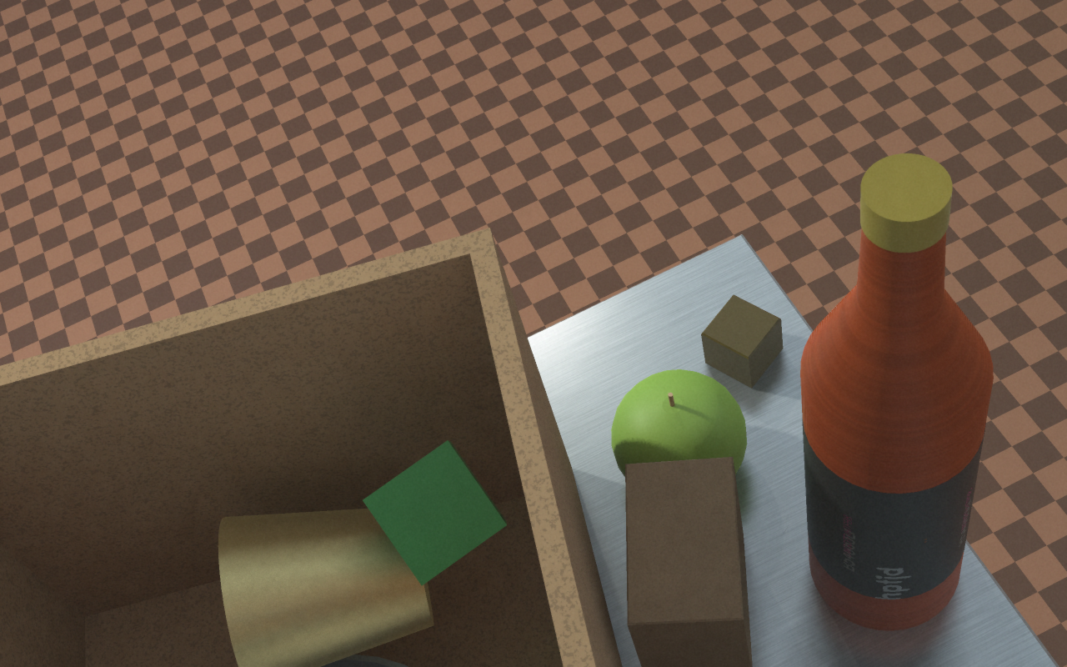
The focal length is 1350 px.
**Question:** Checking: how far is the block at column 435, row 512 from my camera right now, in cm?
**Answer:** 59.3 centimetres or so.

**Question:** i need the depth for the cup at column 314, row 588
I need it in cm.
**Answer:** Somewhere near 62.5 centimetres.

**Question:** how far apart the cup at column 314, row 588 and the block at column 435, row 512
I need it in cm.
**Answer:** Close to 7.7 centimetres.

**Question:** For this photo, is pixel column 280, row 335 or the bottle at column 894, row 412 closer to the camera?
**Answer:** I'd say the bottle at column 894, row 412.

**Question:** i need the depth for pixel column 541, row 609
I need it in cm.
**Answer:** Estimated at 71.7 centimetres.

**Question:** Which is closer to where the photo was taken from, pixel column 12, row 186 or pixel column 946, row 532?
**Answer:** That's pixel column 946, row 532.

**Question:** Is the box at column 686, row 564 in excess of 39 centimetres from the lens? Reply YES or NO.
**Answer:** YES

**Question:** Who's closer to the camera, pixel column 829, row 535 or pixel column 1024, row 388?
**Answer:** Should be pixel column 829, row 535.

